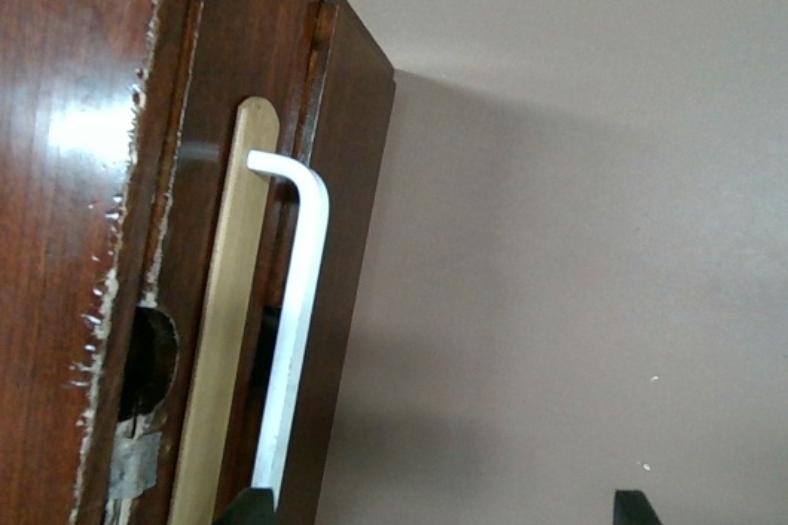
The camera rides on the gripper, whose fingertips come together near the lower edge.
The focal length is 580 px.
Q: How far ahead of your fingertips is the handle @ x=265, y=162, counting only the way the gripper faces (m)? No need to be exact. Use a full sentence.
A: The forward distance from the fingertips along the gripper's pointing direction to the handle @ x=265, y=162 is 0.06 meters.
